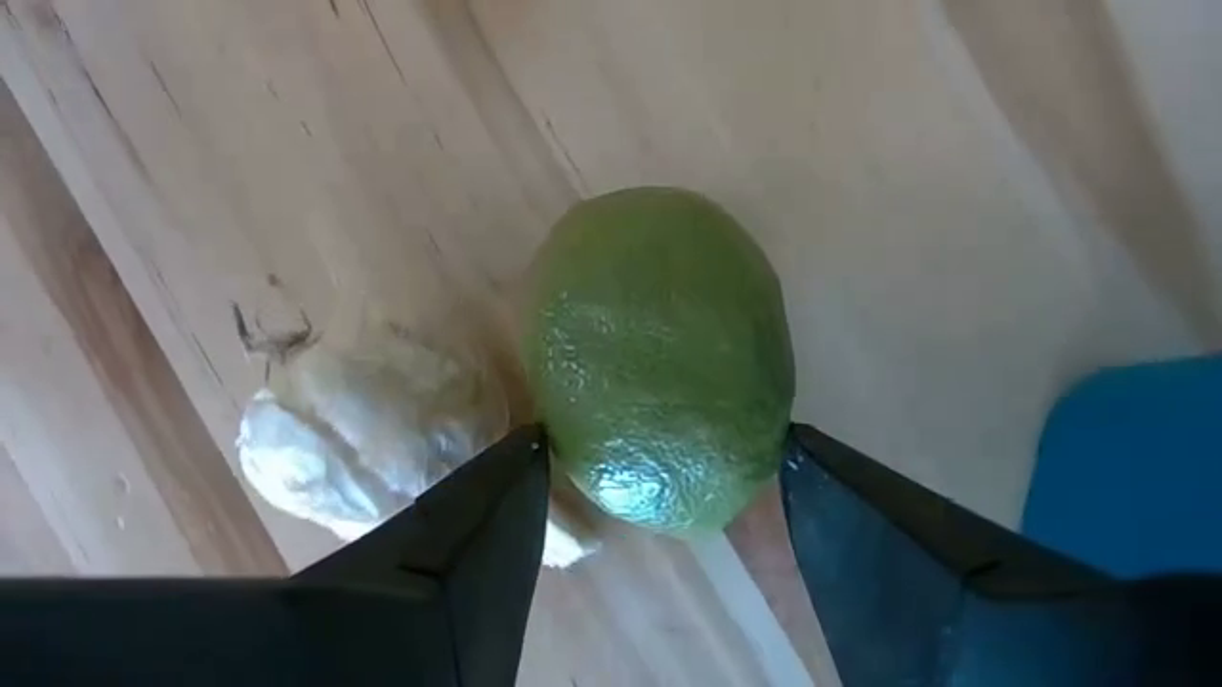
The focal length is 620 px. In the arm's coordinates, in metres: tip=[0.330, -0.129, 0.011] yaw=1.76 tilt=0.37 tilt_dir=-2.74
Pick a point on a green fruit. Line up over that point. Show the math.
Green fruit: pixel (659, 353)
Spot straight below the gripper: (672, 456)
Error right in the picture ≈ -0.002 m
Error up in the picture ≈ 0.018 m
Picture right, in the arm's axes = (cos(yaw), sin(yaw)) = (cos(1.76), sin(1.76)) = (-0.188, 0.982)
Picture up, in the arm's axes = (-sin(yaw), cos(yaw)) = (-0.982, -0.188)
Move = error right × picture right + error up × picture up = -0.002 × (-0.188, 0.982) + 0.018 × (-0.982, -0.188) = (-0.017, -0.005) m
Goal = tip + move = (0.330, -0.129) + (-0.017, -0.005) = (0.313, -0.134) m
Distance to move = √((-0.017)² + (-0.005)²) = 0.018 m
Lined up already (within 0.02 m)? 0.018 < 0.02, so yes
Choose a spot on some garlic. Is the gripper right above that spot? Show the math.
Garlic: pixel (375, 411)
Spot straight below the gripper: (672, 456)
Error right in the picture ≈ -0.047 m
Error up in the picture ≈ 0.009 m
Picture right, in the arm's axes = (cos(yaw), sin(yaw)) = (cos(1.76), sin(1.76)) = (-0.188, 0.982)
Picture up, in the arm's axes = (-sin(yaw), cos(yaw)) = (-0.982, -0.188)
Move = error right × picture right + error up × picture up = -0.047 × (-0.188, 0.982) + 0.009 × (-0.982, -0.188) = (0.000, -0.048) m
Goal = tip + move = (0.330, -0.129) + (0.000, -0.048) = (0.330, -0.177) m
Distance to move = √(0.000² + (-0.048)²) = 0.048 m
Lined up (within 0.02 m)? 0.048 ≥ 0.02, so no
